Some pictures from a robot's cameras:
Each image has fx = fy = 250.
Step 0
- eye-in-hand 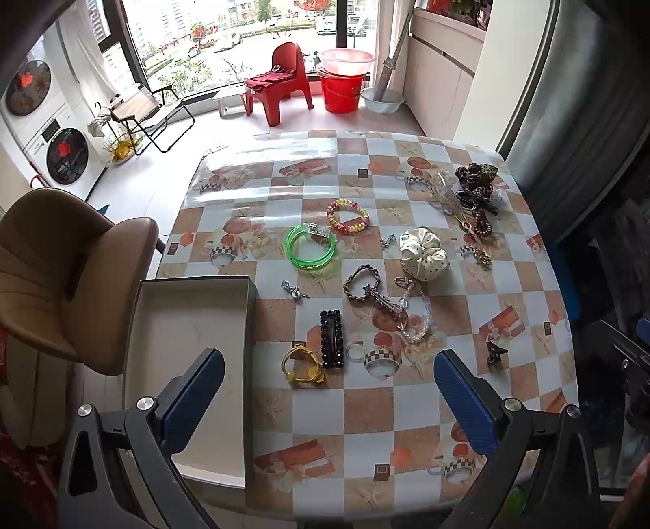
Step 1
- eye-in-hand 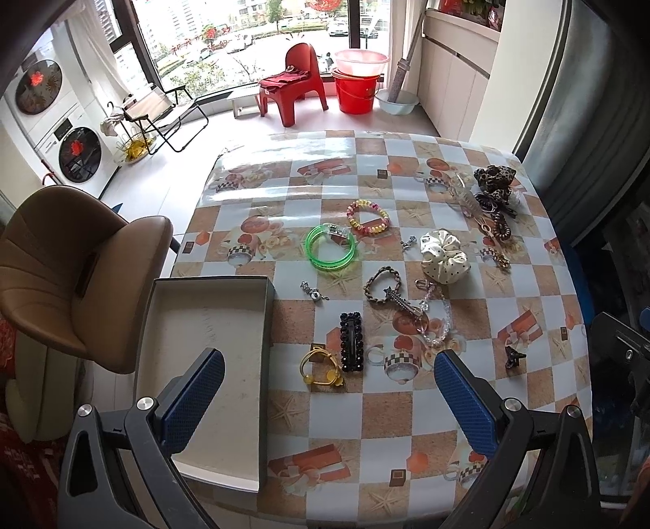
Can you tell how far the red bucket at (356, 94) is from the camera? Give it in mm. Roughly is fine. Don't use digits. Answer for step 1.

one thousand three hundred fifty-three millimetres

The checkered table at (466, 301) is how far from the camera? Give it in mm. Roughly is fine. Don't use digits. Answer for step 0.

three hundred fifty-two millimetres

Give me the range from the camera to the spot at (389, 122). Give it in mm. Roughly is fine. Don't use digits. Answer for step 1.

one thousand four hundred sixty-seven millimetres

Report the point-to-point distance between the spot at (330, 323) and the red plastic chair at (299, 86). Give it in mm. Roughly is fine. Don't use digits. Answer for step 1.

one thousand six hundred thirty-nine millimetres

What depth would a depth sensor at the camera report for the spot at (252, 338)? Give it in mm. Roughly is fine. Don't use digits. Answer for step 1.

three hundred thirty-one millimetres

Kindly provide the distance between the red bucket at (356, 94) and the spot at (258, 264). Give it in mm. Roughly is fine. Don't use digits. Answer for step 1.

one thousand five hundred eighty millimetres

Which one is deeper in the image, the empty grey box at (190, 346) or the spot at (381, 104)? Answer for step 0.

the spot at (381, 104)

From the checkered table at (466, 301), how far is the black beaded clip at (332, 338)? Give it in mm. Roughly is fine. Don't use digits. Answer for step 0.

two hundred nineteen millimetres

